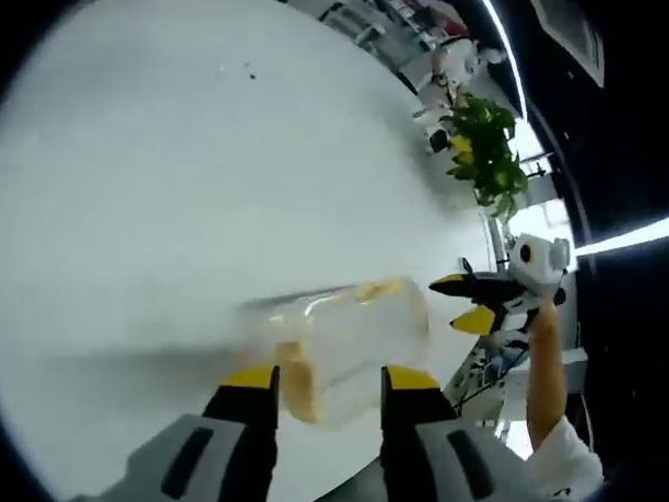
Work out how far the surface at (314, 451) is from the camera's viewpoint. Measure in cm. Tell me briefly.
I'd say 18.5 cm.
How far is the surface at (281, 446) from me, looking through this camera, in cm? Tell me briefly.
The camera is 16.4 cm from the surface at (281, 446).
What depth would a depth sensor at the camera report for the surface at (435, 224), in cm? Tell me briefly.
Approximately 54.2 cm.
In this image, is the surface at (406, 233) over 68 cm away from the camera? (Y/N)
N
